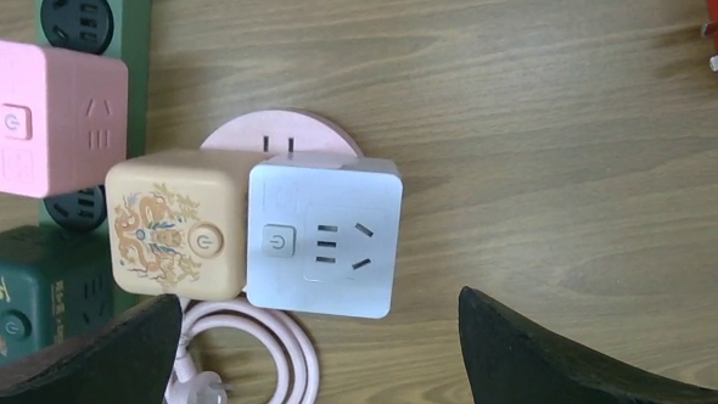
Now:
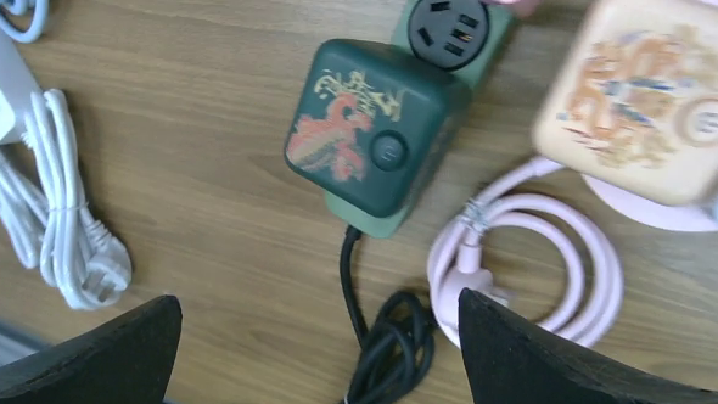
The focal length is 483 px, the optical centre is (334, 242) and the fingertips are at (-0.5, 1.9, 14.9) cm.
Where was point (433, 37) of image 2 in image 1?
[66, 209]
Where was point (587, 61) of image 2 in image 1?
[117, 221]
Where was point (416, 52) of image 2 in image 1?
[59, 223]
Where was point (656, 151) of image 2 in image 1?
[190, 268]
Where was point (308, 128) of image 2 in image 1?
out of view
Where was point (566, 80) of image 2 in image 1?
[113, 237]
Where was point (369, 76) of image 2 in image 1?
out of view
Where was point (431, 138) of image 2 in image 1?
[48, 303]
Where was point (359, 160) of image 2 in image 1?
out of view
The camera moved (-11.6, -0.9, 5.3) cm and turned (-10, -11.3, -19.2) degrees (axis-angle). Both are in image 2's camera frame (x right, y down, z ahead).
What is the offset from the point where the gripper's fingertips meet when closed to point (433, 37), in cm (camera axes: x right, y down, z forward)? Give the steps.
In image 1: (66, 209)
Lens distortion: small
Corrected for the turn = (66, 209) rotated by (10, 11.3, 19.2) degrees = (208, 61)
Parallax in x = 208 − 433 = -225 px
Pixels from centre = 208 − 334 = -126 px
Depth = (focal length × move right − pixels from centre × move ahead) / parallax = (483 × (-11.6) − (-126) × 5.3) / (-225) = (-5602.8 − (-667.8)) / (-225) = -4935 / (-225) = 21.9 cm
Right of the camera = (x − centre x) × depth / focal length = (433 − 334) × 21.9 / 483 = 4.5 cm
Down from the camera = (y − centre y) × depth / focal length = (37 − 242) × 21.9 / 483 = -9.3 cm
Offset = (right, down, depth) − fingertips = (4.5, -9.3, 21.9) − (-0.5, 1.9, 14.9) = (5.0, -11.2, 7.0) cm
Would the fingertips close on that exact spot? no
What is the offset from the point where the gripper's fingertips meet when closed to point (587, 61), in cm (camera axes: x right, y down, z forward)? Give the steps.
In image 1: (117, 221)
Lens distortion: small
Corrected for the turn = (117, 221) rotated by (10, 11.3, 19.2) degrees = (249, 87)
Parallax in x = 249 − 587 = -338 px
Pixels from centre = 249 − 334 = -85 px
Depth = (focal length × move right − pixels from centre × move ahead) / parallax = (483 × (-11.6) − (-85) × 5.3) / (-338) = (-5602.8 − (-450.5)) / (-338) = -5152.3 / (-338) = 15.2 cm
Right of the camera ≈ 8.1 cm
Down from the camera ≈ -5.8 cm
Offset = (right, down, depth) − fingertips = (8.1, -5.8, 15.2) − (-0.5, 1.9, 14.9) = (8.6, -7.7, 0.3) cm
Would the fingertips close on that exact spot? no
